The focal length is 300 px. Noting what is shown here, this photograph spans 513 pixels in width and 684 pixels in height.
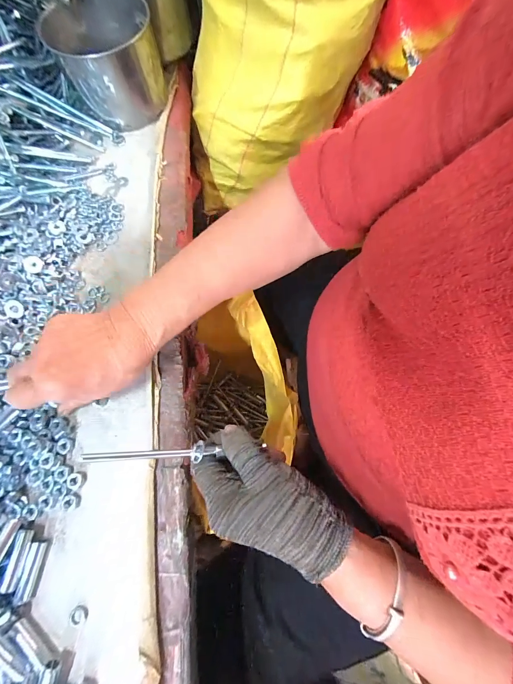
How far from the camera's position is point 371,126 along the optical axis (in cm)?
22.8

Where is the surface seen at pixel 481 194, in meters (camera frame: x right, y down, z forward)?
(0.122, -0.080, 0.163)

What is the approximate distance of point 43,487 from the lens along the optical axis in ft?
0.901

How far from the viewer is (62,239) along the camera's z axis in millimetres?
358

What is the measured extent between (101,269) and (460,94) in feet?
1.180

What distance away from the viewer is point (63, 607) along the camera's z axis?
0.818ft

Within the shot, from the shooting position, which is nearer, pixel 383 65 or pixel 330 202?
pixel 330 202

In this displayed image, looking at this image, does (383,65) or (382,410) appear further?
(383,65)

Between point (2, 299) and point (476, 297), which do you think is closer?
point (476, 297)

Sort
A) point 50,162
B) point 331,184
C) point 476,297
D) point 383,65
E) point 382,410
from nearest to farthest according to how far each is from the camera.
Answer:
point 476,297, point 382,410, point 331,184, point 50,162, point 383,65

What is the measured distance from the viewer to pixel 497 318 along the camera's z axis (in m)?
0.155

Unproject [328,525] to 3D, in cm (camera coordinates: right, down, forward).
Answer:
(5.1, 12.8, 21.0)

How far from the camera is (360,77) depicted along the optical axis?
466mm

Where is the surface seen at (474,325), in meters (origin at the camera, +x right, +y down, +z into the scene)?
(0.120, -0.009, 0.166)

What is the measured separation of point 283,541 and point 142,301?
0.225 metres

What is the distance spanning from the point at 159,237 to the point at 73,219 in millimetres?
106

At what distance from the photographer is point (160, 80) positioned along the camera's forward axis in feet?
1.334

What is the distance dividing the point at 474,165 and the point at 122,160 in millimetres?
420

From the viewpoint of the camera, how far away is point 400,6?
386 millimetres

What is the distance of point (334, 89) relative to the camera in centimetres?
44.2

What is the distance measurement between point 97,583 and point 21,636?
58 mm

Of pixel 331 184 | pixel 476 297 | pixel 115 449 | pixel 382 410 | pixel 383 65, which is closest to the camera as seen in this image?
pixel 476 297

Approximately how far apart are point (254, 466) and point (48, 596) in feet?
0.692
